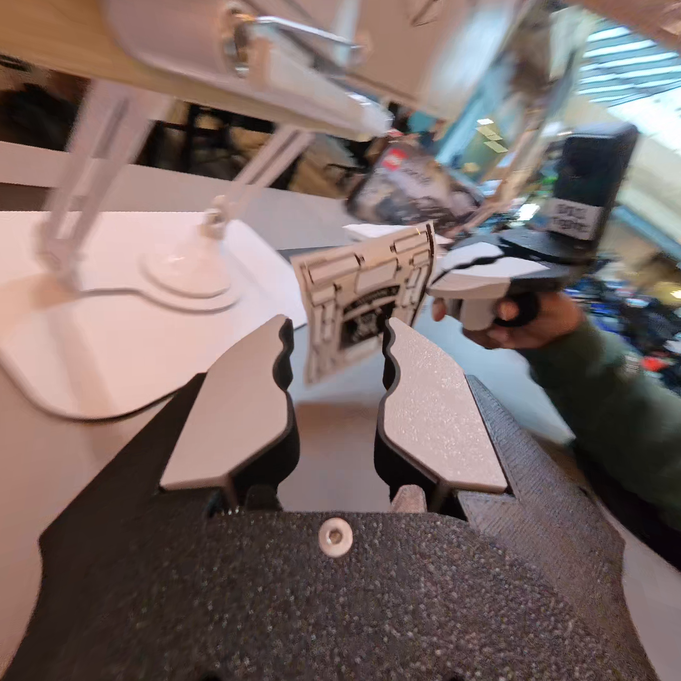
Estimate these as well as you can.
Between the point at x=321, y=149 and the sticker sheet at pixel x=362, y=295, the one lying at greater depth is the point at x=321, y=149.
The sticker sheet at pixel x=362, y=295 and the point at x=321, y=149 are 4954 millimetres apart.
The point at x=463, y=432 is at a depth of 73 millimetres.
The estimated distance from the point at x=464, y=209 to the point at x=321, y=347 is 579 millimetres.
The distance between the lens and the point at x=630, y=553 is 282 millimetres.
